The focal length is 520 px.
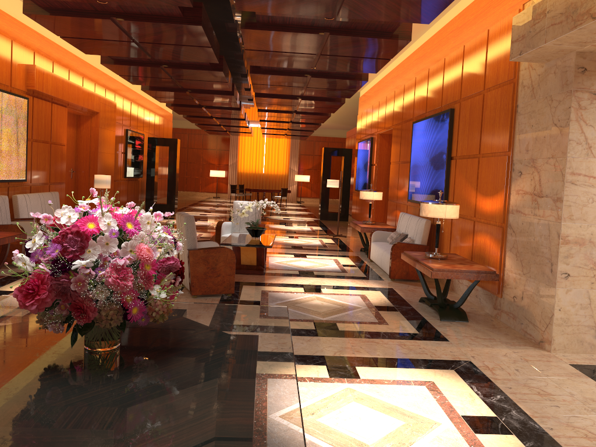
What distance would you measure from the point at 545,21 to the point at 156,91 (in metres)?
9.51

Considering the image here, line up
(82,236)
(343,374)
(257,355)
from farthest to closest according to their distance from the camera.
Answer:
(343,374) > (257,355) > (82,236)

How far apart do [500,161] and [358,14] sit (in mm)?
2299

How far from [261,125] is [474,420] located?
16773mm

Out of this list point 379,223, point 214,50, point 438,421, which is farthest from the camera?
point 379,223

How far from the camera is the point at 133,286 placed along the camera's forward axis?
202 centimetres

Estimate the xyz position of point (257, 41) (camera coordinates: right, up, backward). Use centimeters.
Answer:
(-55, 219, -701)

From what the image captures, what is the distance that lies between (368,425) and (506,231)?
11.0 ft

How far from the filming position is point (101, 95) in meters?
12.4

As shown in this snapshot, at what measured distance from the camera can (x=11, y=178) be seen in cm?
849

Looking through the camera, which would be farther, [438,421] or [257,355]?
[438,421]

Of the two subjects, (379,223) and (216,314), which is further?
(379,223)

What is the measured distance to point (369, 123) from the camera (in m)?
13.9

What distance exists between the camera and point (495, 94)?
6109mm

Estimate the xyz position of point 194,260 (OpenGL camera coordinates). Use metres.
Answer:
(-1.19, -0.66, -5.95)

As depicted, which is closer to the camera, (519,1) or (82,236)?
(82,236)

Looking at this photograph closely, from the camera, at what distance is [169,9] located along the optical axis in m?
6.10

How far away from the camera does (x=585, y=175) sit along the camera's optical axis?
4.66 m

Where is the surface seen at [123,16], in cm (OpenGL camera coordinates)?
(-215, 229, -635)

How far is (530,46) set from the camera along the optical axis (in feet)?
15.4

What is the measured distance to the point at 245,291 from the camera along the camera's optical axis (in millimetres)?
6520

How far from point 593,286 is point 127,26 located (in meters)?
6.06

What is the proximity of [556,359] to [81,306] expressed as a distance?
13.8ft
